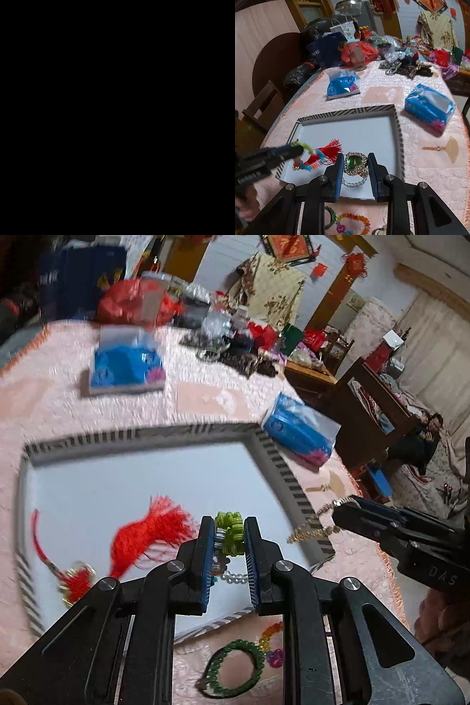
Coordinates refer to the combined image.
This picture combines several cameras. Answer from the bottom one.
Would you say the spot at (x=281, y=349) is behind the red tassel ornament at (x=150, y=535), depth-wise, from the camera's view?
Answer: yep
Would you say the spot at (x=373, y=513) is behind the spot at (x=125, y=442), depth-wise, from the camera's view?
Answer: nope
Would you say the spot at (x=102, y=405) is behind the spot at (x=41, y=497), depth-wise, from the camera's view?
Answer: yep
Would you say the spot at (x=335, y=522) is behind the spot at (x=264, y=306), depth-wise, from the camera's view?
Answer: nope
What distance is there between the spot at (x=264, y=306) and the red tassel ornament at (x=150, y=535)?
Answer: Looks like 2941 millimetres.
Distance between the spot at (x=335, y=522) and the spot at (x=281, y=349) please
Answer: Just about 1989 millimetres.
